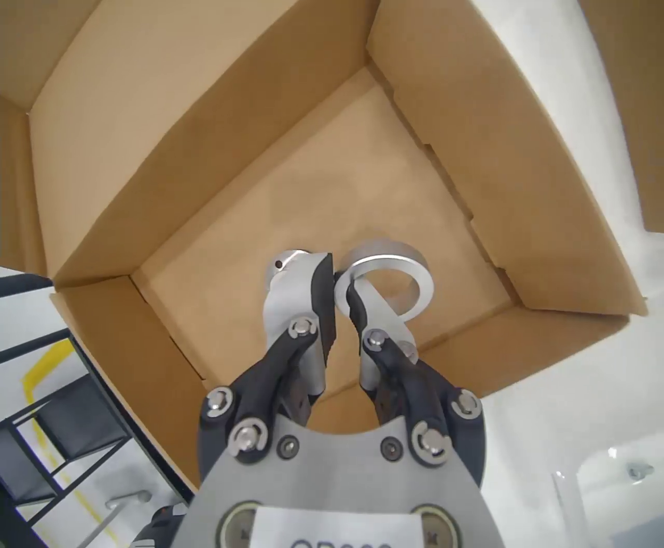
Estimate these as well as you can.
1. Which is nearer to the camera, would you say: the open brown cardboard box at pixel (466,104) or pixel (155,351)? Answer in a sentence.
The open brown cardboard box at pixel (466,104) is nearer.
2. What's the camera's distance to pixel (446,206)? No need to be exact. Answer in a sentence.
It's roughly 17 centimeters from the lens.
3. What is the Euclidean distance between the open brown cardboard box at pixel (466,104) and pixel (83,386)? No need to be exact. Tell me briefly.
Best guess: 181 centimeters.
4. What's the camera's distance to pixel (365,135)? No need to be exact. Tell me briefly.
17 centimeters from the camera.
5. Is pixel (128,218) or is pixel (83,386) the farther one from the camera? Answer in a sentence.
That would be pixel (83,386).
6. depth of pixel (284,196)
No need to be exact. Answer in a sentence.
It's about 19 centimeters away.
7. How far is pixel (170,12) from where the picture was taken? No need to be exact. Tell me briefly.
Somewhere near 14 centimeters.
